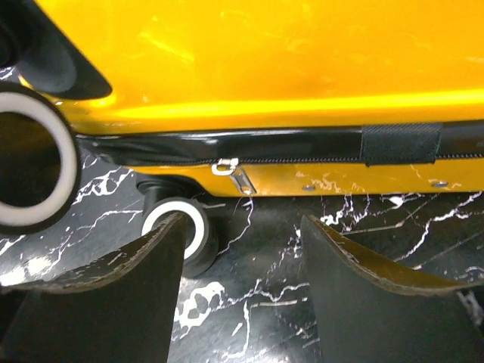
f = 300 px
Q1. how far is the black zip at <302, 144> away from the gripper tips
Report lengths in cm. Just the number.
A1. 4.9

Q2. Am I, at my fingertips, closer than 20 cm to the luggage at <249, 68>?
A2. yes

